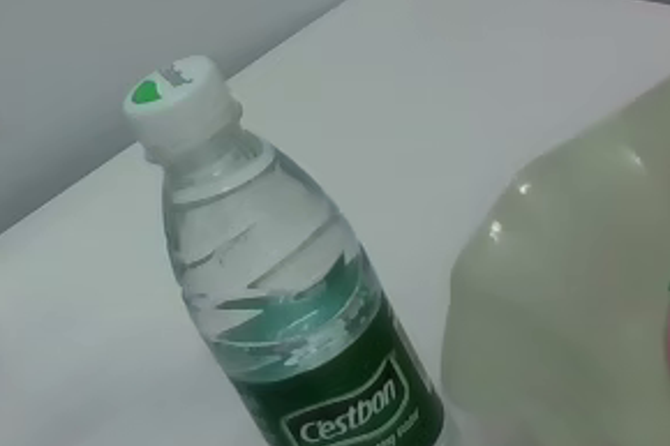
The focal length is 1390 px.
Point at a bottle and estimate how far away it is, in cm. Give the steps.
Location: (315, 324)
Edges: (212, 351), (367, 260)
Size in the image = √((367 - 212)² + (351 - 260)²) = 180 px
Actual size ≈ 5.7 cm
Distance from the camera = focal length · actual size / size in the image = 1390 · 5.7 / 180 = 44.0 cm
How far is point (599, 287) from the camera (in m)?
0.505
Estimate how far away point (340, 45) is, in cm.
86.4
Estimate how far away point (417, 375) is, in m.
0.458
